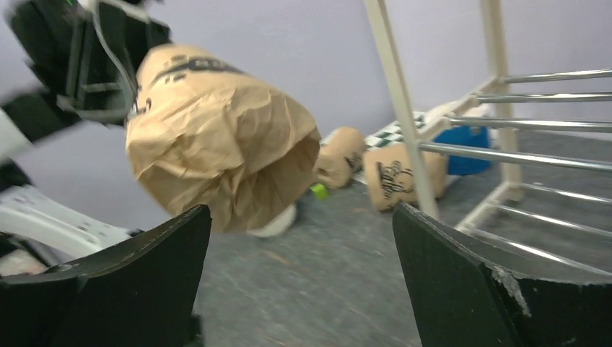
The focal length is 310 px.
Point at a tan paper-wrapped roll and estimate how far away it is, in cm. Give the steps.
Location: (338, 163)
Edges: (331, 188), (350, 127)
Apparent size = √((350 - 331)² + (188 - 127)²) = 64 px
True size ≈ 14.4 cm
Depth = focal length · true size / apparent size = 310 · 14.4 / 64 = 69.8 cm
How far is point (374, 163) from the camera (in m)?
0.526
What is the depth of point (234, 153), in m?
0.144
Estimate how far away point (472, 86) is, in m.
0.722
